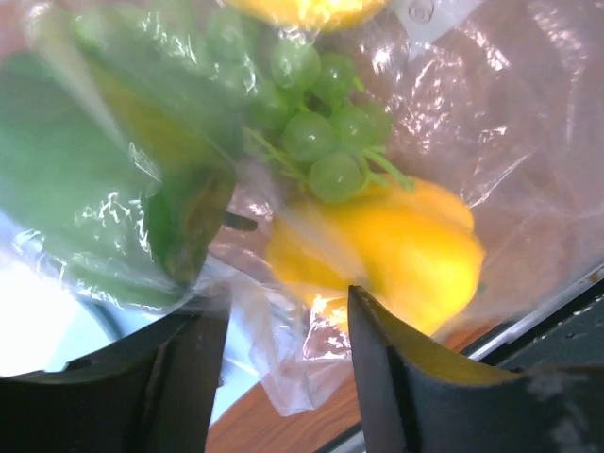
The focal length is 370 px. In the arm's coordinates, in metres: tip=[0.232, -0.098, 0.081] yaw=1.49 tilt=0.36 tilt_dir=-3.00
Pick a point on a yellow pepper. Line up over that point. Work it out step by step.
Yellow pepper: pixel (413, 244)
Going straight down, the gripper lands at: (290, 276)
Error right in the picture ≈ 0.046 m
Error up in the picture ≈ 0.025 m
Picture right, in the arm's axes = (cos(yaw), sin(yaw)) = (cos(1.49), sin(1.49)) = (0.081, 0.997)
Picture up, in the arm's axes = (-sin(yaw), cos(yaw)) = (-0.997, 0.081)
Move = error right × picture right + error up × picture up = 0.046 × (0.081, 0.997) + 0.025 × (-0.997, 0.081) = (-0.021, 0.048) m
Goal = tip + move = (0.232, -0.098) + (-0.021, 0.048) = (0.211, -0.050) m
Distance to move = √((-0.021)² + 0.048²) = 0.052 m
Lined up to begin with (within 0.02 m)? 0.052 ≥ 0.02, so no
